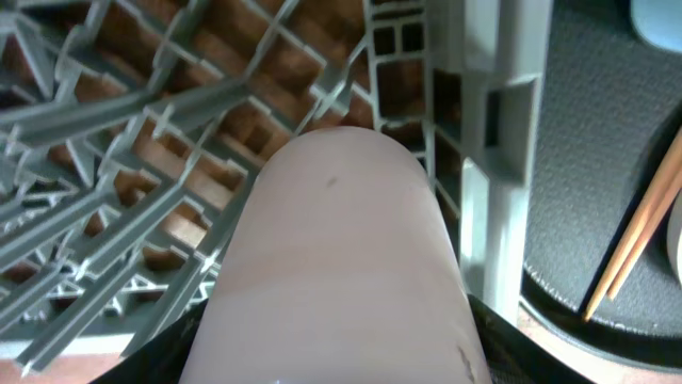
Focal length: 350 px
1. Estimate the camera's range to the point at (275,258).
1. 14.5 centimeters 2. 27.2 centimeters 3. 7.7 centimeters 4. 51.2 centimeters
3
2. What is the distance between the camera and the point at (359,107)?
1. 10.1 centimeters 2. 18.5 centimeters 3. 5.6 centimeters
2
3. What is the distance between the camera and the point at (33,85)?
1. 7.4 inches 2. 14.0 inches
1
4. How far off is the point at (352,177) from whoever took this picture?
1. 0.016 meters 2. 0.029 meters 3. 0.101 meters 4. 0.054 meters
3
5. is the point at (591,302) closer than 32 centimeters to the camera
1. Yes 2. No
1
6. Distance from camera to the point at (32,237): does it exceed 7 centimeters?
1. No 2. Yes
2
